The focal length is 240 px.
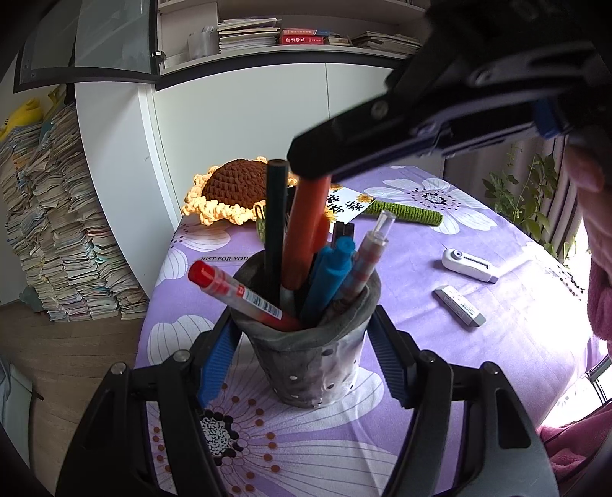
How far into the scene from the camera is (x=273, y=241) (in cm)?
9.2

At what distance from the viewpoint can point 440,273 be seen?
0.238 meters

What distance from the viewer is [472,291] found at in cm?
20.8

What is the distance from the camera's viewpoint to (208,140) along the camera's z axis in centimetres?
58.8

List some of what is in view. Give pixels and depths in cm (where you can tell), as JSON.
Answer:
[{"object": "white correction tape", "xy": [469, 265], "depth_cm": 22.1}, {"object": "orange marker", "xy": [306, 229], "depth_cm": 8.7}, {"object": "eraser", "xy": [459, 306], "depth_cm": 18.5}, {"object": "purple counter", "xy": [440, 351]}, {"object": "grey pen cup", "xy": [311, 358], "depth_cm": 8.6}]

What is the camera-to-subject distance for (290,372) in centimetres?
9.7

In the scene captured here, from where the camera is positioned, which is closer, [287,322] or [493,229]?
[287,322]

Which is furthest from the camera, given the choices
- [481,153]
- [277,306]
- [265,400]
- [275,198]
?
[481,153]

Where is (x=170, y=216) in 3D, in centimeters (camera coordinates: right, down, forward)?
(-42.0, -10.2, 62.9)

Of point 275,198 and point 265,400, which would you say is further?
point 265,400

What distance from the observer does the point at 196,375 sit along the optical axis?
0.067m

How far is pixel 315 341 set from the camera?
3.19 inches

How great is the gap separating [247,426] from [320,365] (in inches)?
3.75

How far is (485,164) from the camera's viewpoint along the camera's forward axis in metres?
0.675

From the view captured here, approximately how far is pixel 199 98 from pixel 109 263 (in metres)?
0.720

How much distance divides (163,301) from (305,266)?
8.55 inches

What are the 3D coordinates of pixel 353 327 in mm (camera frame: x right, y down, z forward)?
(18, 30, 86)

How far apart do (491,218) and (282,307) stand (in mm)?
424
